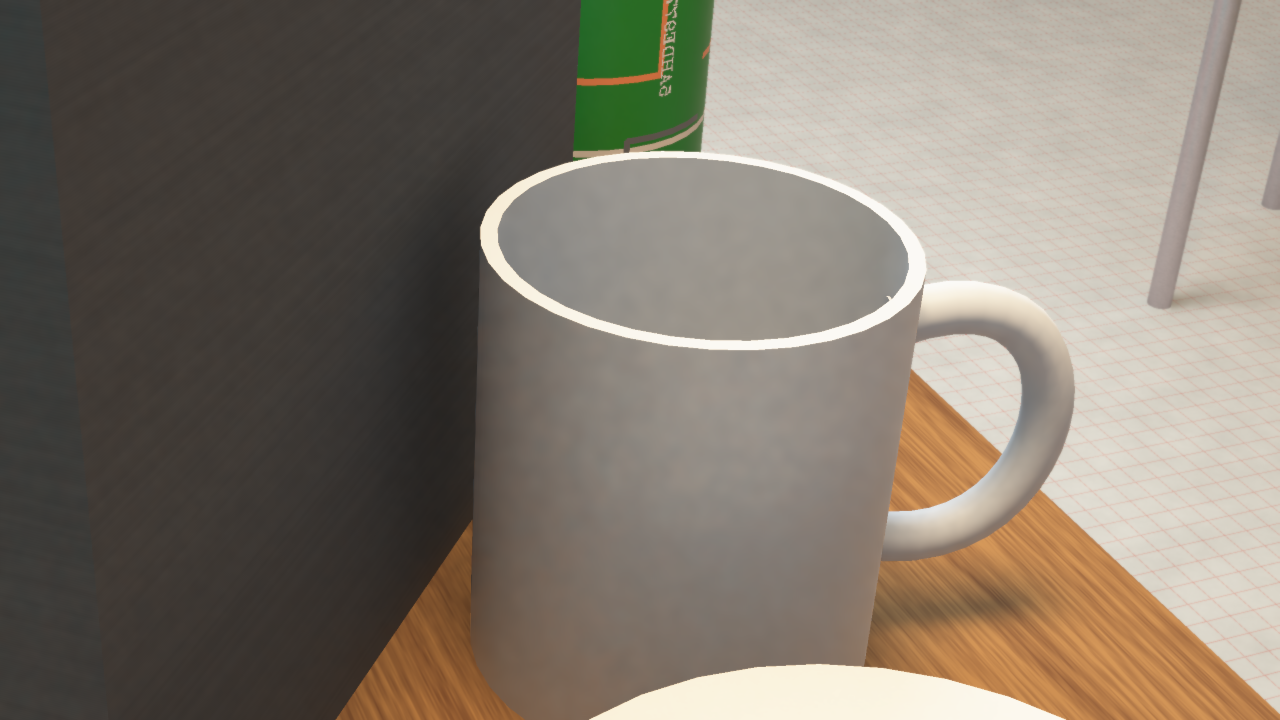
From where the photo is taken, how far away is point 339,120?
0.291 m

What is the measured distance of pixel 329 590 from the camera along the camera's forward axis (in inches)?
12.89

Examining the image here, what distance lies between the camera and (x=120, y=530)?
24.8cm

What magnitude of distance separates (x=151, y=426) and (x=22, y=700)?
4.4cm

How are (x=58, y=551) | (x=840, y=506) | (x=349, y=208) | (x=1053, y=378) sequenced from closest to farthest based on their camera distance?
(x=58, y=551)
(x=349, y=208)
(x=840, y=506)
(x=1053, y=378)

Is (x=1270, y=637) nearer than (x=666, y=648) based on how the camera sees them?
No

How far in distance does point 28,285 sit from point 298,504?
0.294ft

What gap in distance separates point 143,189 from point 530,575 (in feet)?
0.394

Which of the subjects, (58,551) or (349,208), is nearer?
(58,551)

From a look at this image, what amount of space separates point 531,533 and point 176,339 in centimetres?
9.2

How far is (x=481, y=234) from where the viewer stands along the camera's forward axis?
326mm

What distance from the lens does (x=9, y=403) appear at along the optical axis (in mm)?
234

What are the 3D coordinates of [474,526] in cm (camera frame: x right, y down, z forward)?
(-3.1, 3.1, 35.1)

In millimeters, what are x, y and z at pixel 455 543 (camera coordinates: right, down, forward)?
(-39, 38, 394)

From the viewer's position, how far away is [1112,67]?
2.909 meters

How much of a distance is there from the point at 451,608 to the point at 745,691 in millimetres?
106

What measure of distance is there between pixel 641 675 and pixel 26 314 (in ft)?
0.460

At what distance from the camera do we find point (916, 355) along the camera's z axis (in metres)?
2.062

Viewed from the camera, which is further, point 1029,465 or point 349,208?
point 1029,465

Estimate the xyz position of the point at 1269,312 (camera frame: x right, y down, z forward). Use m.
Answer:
(0.741, -0.056, 2.210)

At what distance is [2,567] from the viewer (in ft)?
0.812

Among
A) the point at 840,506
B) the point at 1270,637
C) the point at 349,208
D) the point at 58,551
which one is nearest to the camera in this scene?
the point at 58,551

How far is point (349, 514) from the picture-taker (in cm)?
32.9
